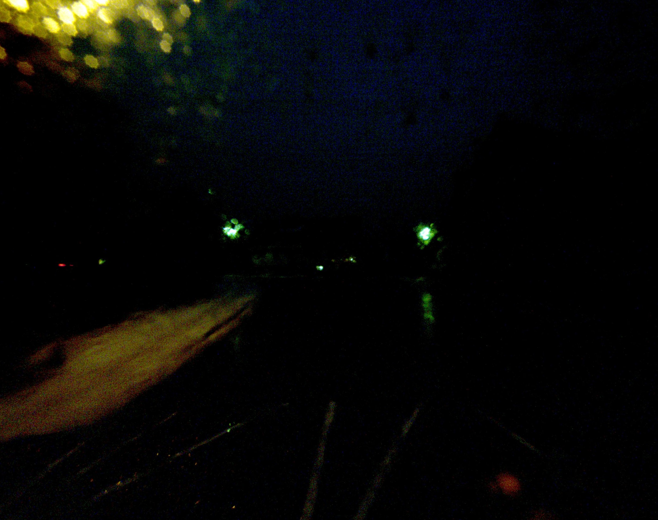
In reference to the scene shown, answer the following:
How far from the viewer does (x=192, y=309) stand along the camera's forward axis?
30.6ft

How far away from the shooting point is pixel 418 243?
57559mm

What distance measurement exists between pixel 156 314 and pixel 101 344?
305cm

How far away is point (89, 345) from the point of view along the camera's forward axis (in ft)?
17.1

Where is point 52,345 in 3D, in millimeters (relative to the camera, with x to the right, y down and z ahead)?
(-5331, 1646, 5103)

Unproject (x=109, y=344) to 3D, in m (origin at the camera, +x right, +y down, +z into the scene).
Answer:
(-4.39, 1.69, 5.28)

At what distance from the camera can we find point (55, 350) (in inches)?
202

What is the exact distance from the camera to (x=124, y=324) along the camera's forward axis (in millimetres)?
6877

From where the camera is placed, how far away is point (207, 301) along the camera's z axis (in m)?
11.3

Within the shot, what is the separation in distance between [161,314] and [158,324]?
1.50 meters

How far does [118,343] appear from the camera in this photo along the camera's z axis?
5.37 meters

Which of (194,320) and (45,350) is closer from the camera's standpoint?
(45,350)

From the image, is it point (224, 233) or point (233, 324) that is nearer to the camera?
point (233, 324)

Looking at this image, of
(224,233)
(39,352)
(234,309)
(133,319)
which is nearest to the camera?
(39,352)

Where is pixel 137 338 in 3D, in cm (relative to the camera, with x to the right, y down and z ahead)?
(-414, 171, 573)

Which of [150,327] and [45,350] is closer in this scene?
[45,350]

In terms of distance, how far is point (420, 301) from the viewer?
10.6 metres

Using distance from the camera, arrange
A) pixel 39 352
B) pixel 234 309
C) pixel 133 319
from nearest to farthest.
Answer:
pixel 39 352, pixel 133 319, pixel 234 309

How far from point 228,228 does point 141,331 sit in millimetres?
43396

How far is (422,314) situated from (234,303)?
24.6 ft

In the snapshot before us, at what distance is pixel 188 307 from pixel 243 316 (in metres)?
1.92

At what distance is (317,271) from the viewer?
39.1 metres

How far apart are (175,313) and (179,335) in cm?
266
